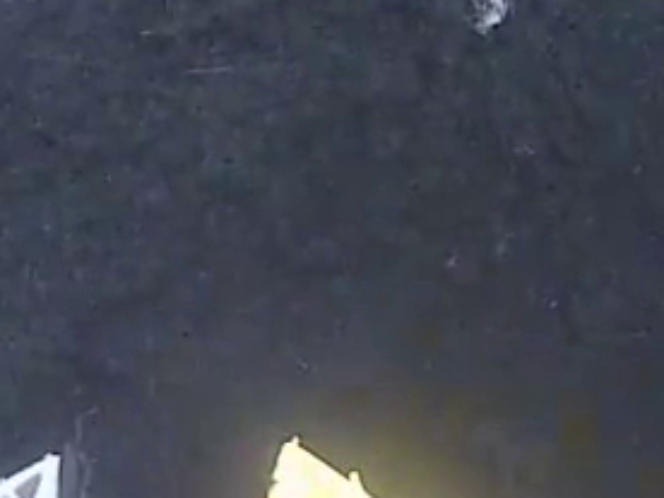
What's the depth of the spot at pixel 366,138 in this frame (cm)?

22 centimetres

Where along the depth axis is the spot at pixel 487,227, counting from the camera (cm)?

22 centimetres

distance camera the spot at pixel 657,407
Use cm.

23 centimetres

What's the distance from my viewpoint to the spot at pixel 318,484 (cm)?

13 centimetres

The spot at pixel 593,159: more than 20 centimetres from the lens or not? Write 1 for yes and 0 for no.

1

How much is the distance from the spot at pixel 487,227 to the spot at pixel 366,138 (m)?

0.03 metres

